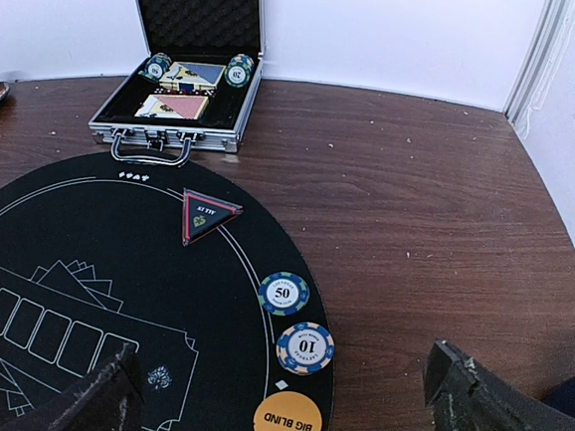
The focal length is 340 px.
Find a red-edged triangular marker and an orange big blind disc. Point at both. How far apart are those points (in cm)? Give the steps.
Red-edged triangular marker: pixel (208, 214), depth ≈ 33.1 cm
Orange big blind disc: pixel (288, 414), depth ≈ 20.5 cm
Gap in the image plane ≈ 15.7 cm
Depth gap = 33.1 − 20.5 = 12.6 cm
Total distance = √(gap in the image plane² + depth gap²) = √(15.7² + 12.6²) = 20.1 cm
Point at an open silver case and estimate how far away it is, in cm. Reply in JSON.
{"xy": [172, 136], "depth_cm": 38.9}
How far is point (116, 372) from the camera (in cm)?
7.6
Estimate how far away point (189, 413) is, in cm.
20.4
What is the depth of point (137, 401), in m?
0.09
